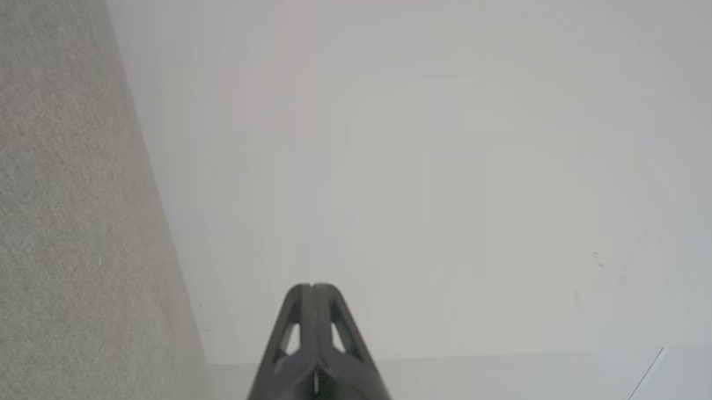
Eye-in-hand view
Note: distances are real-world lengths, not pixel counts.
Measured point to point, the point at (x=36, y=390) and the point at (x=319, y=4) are 16.8 inches apart.
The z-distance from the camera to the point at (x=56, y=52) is 9.4 inches.
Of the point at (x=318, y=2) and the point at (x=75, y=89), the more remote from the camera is the point at (x=318, y=2).
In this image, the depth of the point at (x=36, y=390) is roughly 7.6 inches.
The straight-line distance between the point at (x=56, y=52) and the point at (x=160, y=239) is 8.1 inches.
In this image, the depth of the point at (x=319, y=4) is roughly 18.4 inches.
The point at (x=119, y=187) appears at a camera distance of 12.0 inches.
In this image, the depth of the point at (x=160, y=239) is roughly 15.8 inches.
